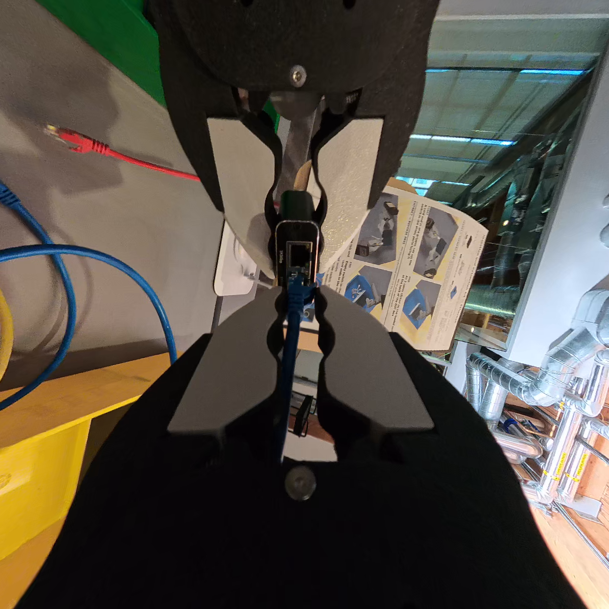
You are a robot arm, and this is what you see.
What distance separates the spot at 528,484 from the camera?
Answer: Approximately 90.8in
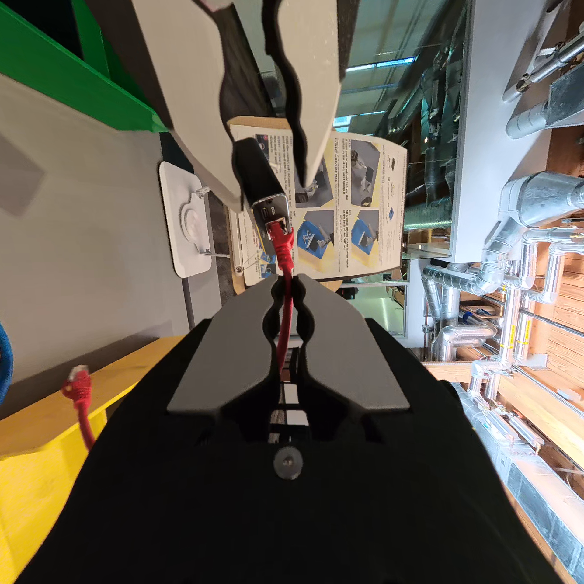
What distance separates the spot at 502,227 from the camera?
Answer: Approximately 93.5in
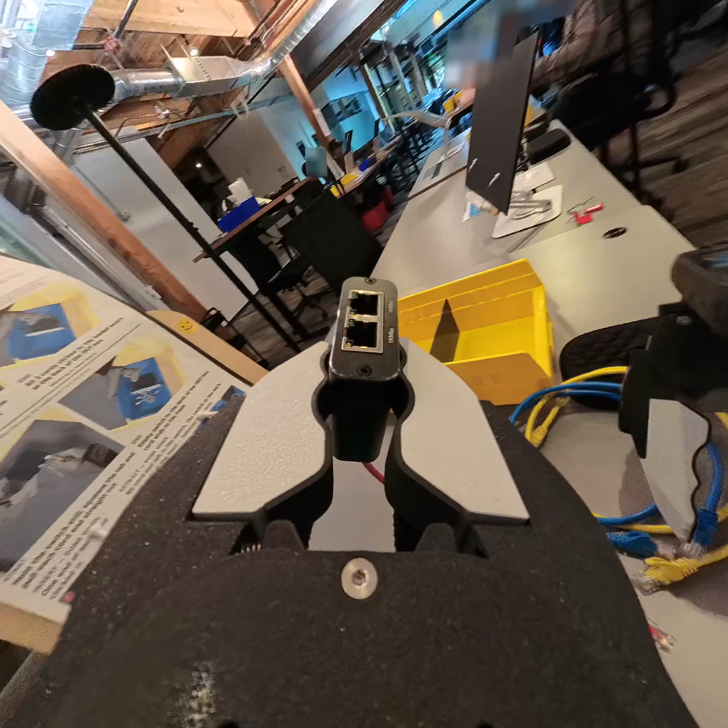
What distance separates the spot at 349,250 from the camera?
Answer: Approximately 62.7in
